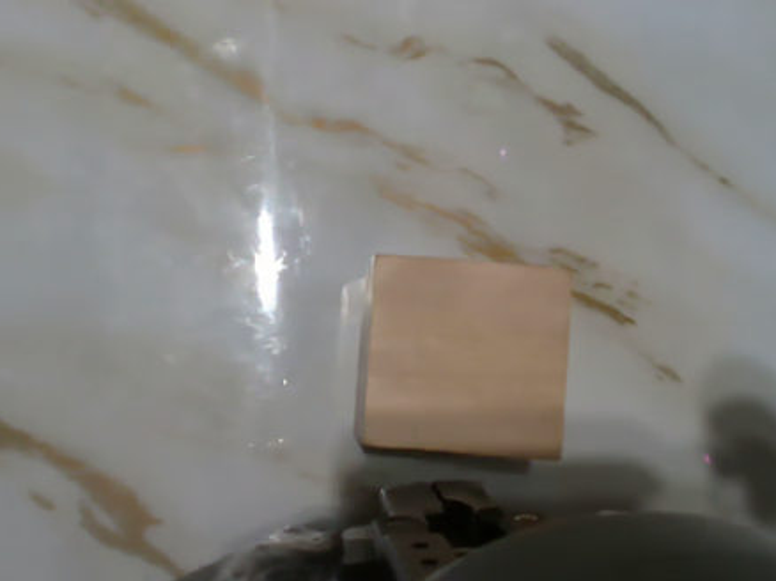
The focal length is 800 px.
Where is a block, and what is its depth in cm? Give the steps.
Location: (466, 326)
Opposite edges: (362, 350), (565, 364)
Apparent span = √((565 - 362)² + (364 - 350)²) = 203 px
Actual span ≈ 5.1 cm
Depth = focal length × actual span / apparent span = 800 × 5.1 / 203 = 20.1 cm
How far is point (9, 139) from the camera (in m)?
0.255
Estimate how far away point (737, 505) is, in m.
0.246
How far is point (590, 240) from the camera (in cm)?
25.1
